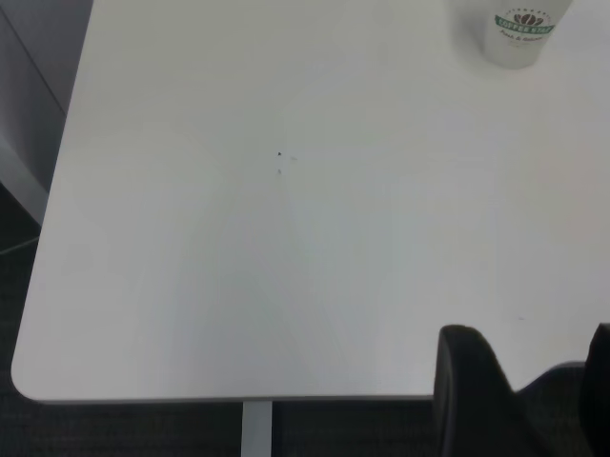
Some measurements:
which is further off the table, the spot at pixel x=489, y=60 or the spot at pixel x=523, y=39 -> The spot at pixel x=523, y=39 is higher.
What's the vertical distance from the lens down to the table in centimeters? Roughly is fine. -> The camera is at 47 centimeters.
